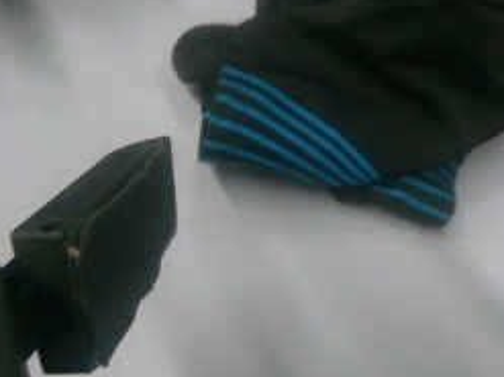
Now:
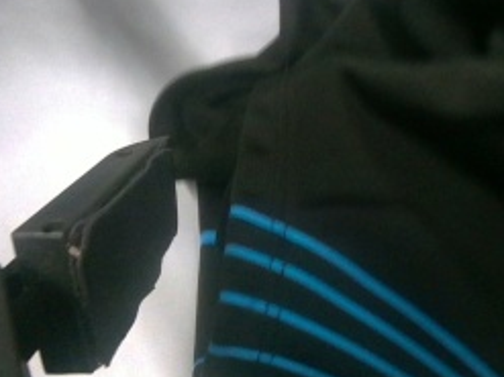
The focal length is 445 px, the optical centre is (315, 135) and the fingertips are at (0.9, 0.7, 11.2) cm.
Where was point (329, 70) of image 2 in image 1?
[282, 15]
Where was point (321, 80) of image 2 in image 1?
[277, 20]
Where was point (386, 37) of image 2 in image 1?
out of view
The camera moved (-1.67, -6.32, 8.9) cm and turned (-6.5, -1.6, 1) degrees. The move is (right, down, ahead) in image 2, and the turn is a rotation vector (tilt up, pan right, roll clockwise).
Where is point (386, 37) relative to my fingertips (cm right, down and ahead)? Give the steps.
Match in image 1: out of view, so can't triangulate
Estimated depth ≈ 15.4 cm
Right of the camera = (x - centre x) × depth / focal length = (386 - 315) × 15.4 / 445 = 2.5 cm
Down from the camera = (y - centre y) × depth / focal length = (37 - 135) × 15.4 / 445 = -3.4 cm
Offset = (right, down, depth) - fingertips = (2.5, -3.4, 15.4) - (0.9, 0.7, 11.2) = (1.6, -4.1, 4.2) cm
Between the fingers? no
